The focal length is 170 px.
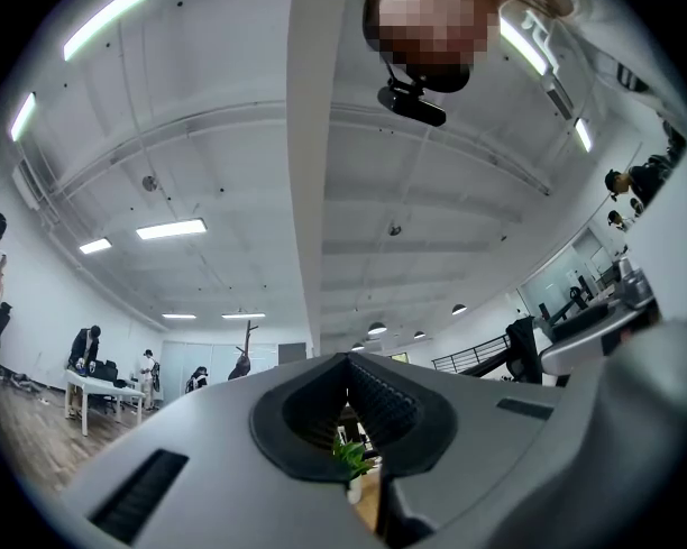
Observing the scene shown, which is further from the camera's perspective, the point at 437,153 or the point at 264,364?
the point at 264,364

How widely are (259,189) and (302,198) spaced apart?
183.1 centimetres

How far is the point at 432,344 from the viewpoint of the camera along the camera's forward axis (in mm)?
7582

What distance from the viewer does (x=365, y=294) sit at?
5.187m

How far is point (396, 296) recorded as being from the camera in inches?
223.72

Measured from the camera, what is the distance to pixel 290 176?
87.8cm

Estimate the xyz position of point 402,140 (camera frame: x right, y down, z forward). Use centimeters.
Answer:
(79.3, -182.6, 188.4)

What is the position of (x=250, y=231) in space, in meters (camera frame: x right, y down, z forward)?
(-1.747, -0.802, 2.938)

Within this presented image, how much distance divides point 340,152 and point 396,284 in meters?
3.947

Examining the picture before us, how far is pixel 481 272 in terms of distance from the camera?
5115mm

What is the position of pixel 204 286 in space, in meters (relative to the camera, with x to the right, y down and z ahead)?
(-3.920, 0.353, 4.054)

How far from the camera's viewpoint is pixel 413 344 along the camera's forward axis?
775.6cm

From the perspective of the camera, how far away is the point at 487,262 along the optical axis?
480.8cm

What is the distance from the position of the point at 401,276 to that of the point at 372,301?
137.5cm

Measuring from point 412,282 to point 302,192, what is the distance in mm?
4791

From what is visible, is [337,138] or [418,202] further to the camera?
[418,202]

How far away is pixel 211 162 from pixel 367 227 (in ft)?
9.295

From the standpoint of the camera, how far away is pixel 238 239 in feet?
9.935

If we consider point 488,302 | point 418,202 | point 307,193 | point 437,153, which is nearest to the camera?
point 307,193

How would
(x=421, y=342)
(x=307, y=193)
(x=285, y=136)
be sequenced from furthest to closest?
1. (x=421, y=342)
2. (x=285, y=136)
3. (x=307, y=193)

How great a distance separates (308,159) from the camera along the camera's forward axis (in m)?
0.834

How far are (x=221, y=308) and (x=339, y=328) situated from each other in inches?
186.72

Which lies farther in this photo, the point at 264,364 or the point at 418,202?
the point at 264,364
